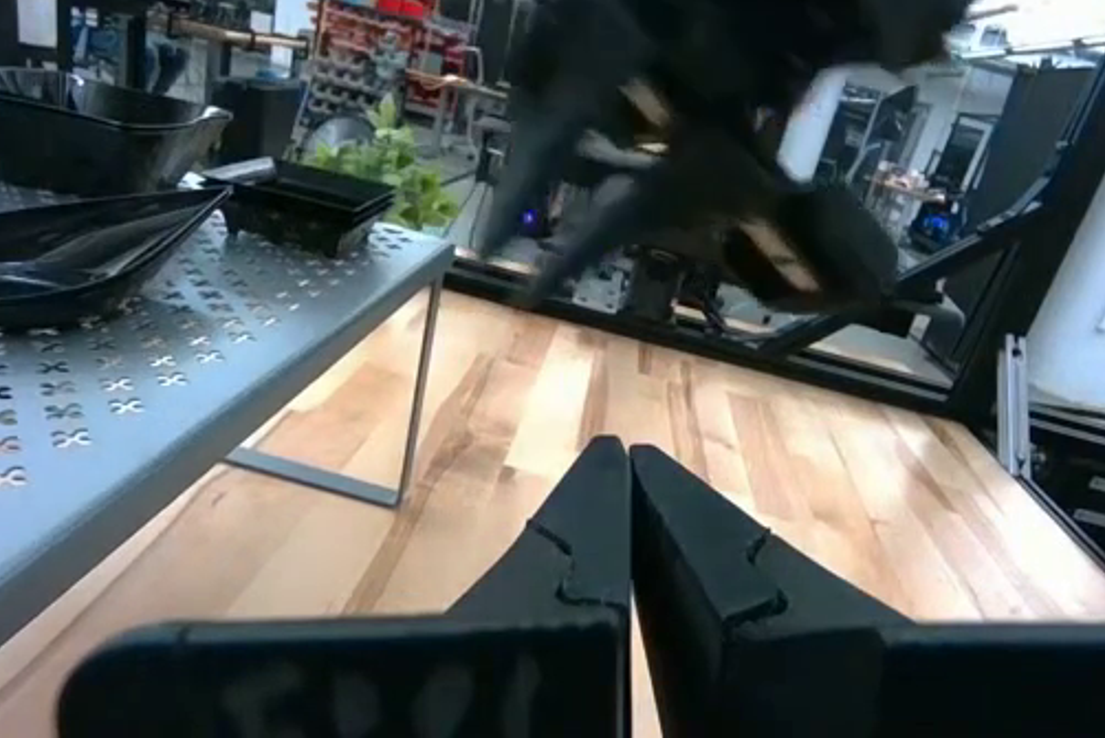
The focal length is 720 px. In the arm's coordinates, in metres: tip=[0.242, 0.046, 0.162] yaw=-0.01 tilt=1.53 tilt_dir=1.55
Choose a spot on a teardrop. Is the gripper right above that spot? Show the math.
Teardrop: pixel (47, 256)
Going straight down, the gripper lands: below the image
Gap right in the image ≈ -0.152 m
Gap up in the image ≈ 0.093 m
Image right, in the arm's axes = (cos(yaw), sin(yaw)) = (cos(-0.01), sin(-0.01)) = (1.000, -0.010)
Image up, in the arm's axes = (-sin(yaw), cos(yaw)) = (0.010, 1.000)
Move = gap right * image right + gap up * image up = -0.152 * (1.000, -0.010) + 0.093 * (0.010, 1.000) = (-0.151, 0.095) m
Goal = tip + move = (0.242, 0.046) + (-0.151, 0.095) = (0.091, 0.141) m
Distance to move = sqrt((-0.151)^2 + 0.095^2) = 0.178 m
Lined up (within 0.02 m)? 0.178 >= 0.02, so no
